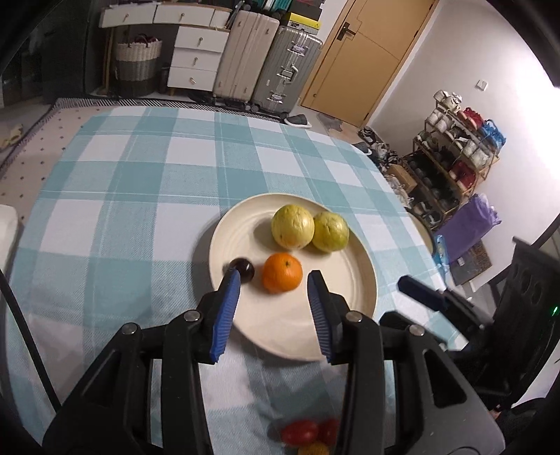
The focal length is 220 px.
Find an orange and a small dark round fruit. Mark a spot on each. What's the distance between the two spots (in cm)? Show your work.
Orange: at (282, 272), depth ≈ 24.1 cm
Small dark round fruit: at (245, 268), depth ≈ 24.1 cm
Gap in the image plane ≈ 4.2 cm
Depth gap = 24.1 - 24.1 = 0.0 cm
Total distance = √(gap in the image plane² + depth gap²) = √(4.2² + 0.0²) = 4.2 cm
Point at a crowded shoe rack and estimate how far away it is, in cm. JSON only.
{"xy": [452, 158], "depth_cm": 149.3}
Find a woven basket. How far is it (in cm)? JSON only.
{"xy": [135, 60], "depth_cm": 114.1}
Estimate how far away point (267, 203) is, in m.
0.330
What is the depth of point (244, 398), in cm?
16.9
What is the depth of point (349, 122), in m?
2.905
